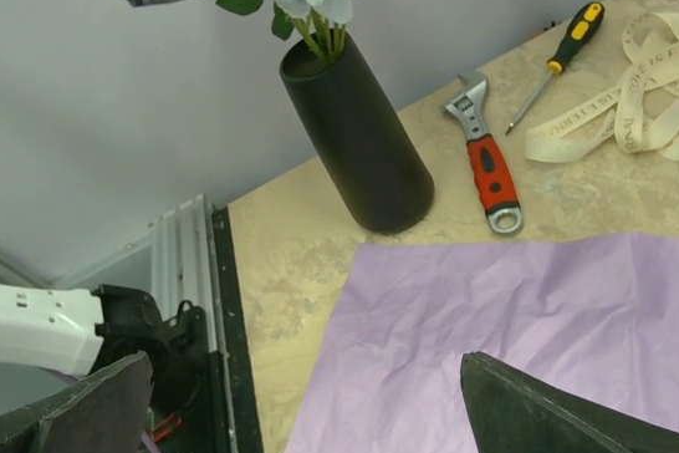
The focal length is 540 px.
the vase at (350, 120) - width - 84 mm
camera range to the vase at (350, 120) - 482 mm
closest to lens, the paper at (668, 327) or the screwdriver at (585, 24) - the paper
